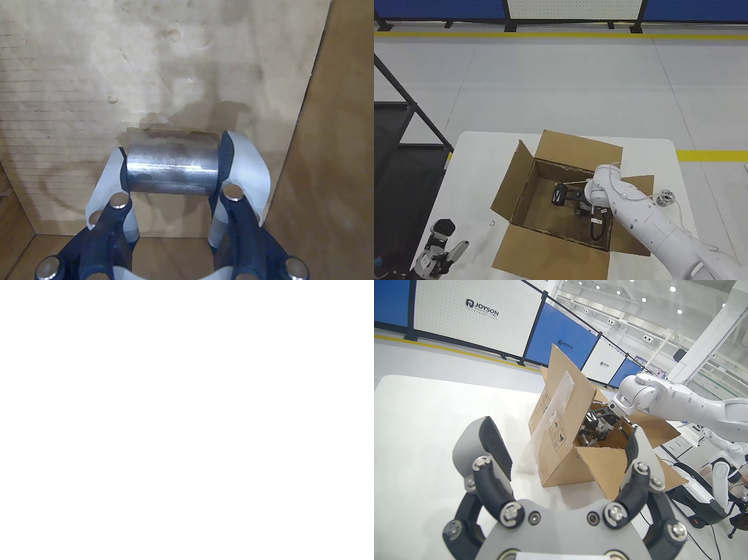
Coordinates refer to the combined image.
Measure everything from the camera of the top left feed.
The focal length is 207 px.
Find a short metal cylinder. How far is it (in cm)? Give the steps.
Position in the image: (171, 168)
Edges: (127, 161), (218, 165)
Span in the image = √((218 − 127)² + (165 − 161)²) = 91 px
Physical span ≈ 4.8 cm
Distance = focal length × physical span ÷ span in the image = 207 × 4.8 ÷ 91 = 10.9 cm
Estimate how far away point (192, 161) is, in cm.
10.8
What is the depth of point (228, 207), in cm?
8.2
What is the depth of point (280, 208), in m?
0.162
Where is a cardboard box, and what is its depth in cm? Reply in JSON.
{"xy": [128, 21], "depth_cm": 10.9}
